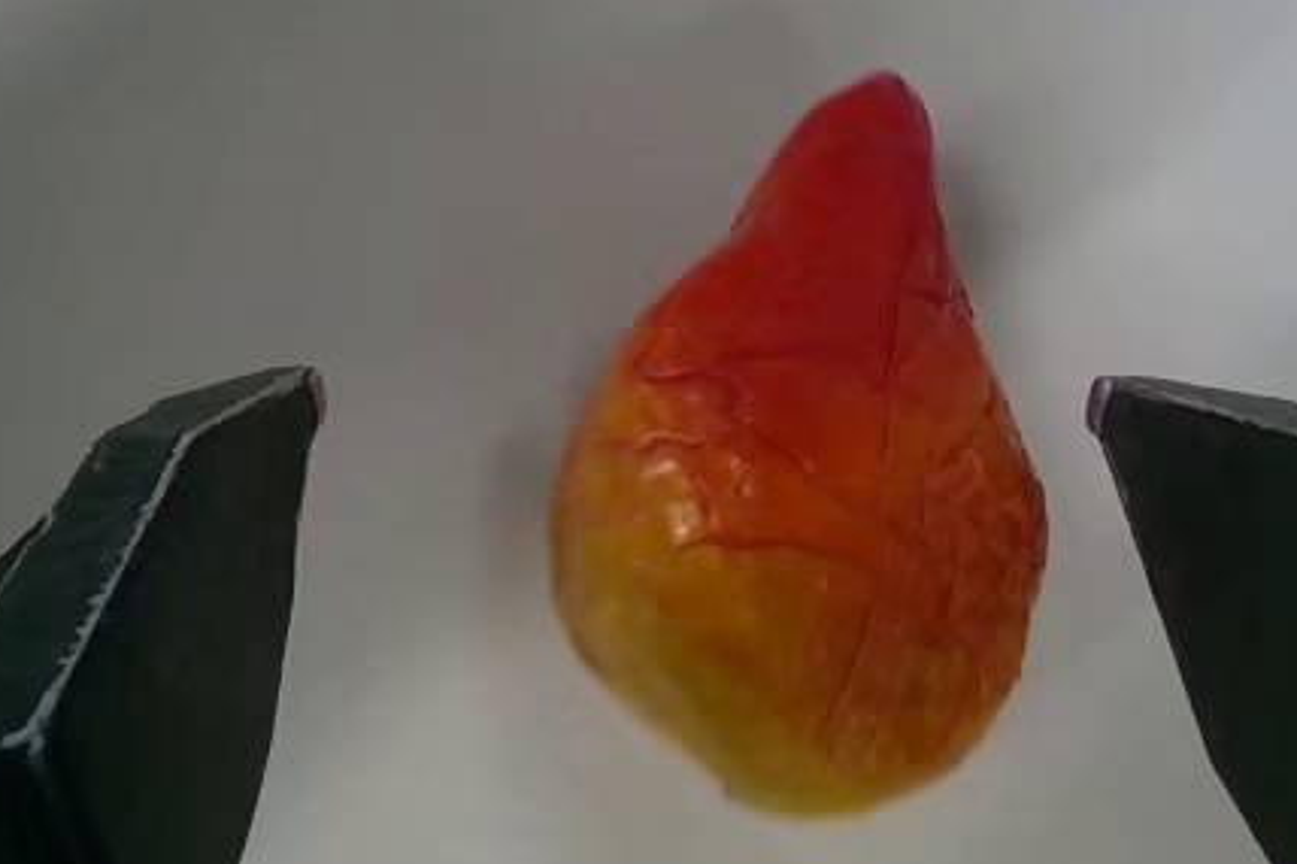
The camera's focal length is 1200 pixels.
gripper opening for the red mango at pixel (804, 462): 4.4 cm
